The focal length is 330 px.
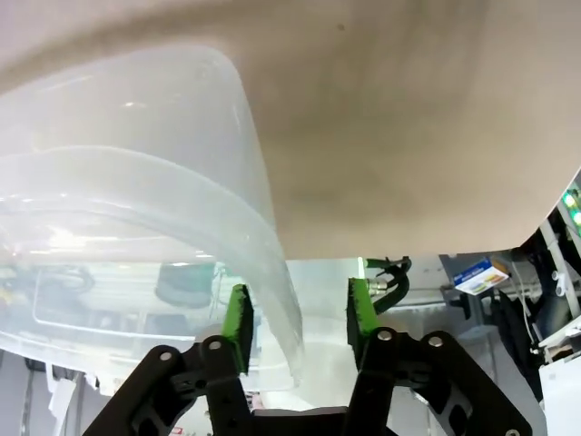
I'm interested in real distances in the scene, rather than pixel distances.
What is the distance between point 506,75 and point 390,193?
97 mm

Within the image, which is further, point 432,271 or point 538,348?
point 432,271

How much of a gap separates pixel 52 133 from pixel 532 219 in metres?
0.34

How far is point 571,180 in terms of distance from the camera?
175 millimetres

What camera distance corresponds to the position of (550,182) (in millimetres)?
179

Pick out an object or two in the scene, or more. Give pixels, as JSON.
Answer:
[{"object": "curved tub wall", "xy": [264, 273]}]

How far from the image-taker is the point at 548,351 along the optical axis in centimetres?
101.1

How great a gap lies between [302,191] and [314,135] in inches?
1.62

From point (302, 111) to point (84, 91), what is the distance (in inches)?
4.23

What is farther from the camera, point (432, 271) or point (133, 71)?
point (432, 271)

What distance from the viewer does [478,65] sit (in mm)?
121

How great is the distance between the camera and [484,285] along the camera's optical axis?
127.1 centimetres

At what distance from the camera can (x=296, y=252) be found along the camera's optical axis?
247mm

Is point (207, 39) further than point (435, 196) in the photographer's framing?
No

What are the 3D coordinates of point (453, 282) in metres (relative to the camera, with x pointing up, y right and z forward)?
(-0.243, 0.693, 1.281)

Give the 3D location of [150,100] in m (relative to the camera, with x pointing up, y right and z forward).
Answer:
(0.059, -0.066, 0.138)

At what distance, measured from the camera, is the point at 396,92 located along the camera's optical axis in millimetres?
137

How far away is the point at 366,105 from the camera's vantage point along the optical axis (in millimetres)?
144
